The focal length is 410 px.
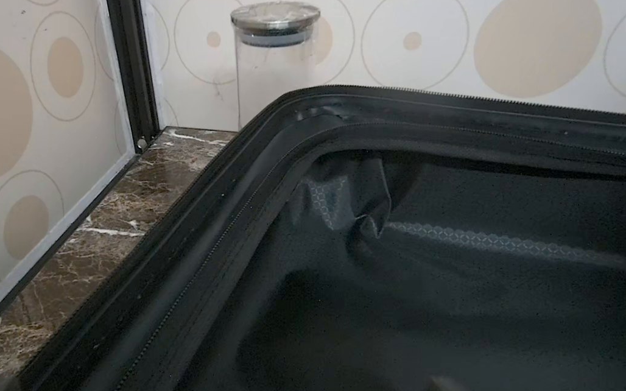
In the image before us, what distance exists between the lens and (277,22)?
28.3 centimetres

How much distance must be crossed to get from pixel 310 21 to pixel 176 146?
0.750 feet

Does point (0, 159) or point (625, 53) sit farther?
point (625, 53)

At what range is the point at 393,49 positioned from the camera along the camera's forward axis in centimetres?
46.5

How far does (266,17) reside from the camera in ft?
0.941

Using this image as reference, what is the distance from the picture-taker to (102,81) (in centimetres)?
44.3

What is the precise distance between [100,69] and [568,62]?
1.623ft

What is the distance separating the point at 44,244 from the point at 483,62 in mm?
484

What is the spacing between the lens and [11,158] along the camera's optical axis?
0.315m

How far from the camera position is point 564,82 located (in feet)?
1.544

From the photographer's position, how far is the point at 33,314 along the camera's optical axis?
25.2 centimetres

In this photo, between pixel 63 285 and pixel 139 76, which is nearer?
pixel 63 285

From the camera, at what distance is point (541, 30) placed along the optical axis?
447 millimetres

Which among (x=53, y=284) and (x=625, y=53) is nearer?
(x=53, y=284)

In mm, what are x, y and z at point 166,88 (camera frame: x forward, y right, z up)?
(506, -194, 133)

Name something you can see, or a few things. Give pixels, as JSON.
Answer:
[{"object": "zippers", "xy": [168, 309]}]

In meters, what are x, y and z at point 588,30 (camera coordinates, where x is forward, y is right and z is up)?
(0.445, 0.251, 0.149)
